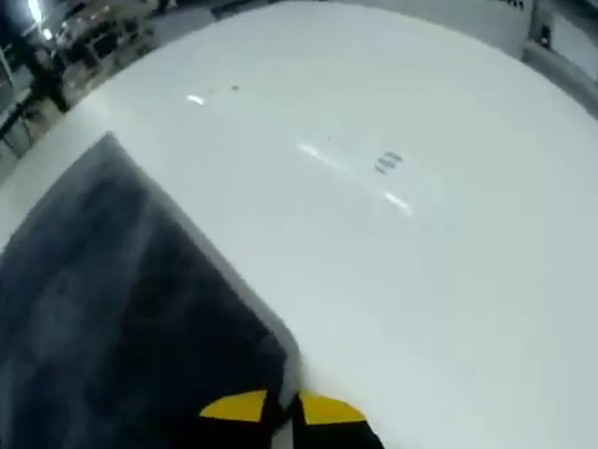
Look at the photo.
Operator: Measure the straight-line distance from the white table near 425,205 to the point at 462,225. A rough figure will do.
Robot: 3 cm
Operator: Please estimate how far the point at 382,167 lies from the point at 113,215. A rough figure will do.
Robot: 22 cm
Operator: distance from camera to the white table near 425,205? A rough figure will do.
Robot: 17 cm
Operator: Who is nearer to the camera, the point at 345,57 or the point at 382,167?
Robot: the point at 382,167
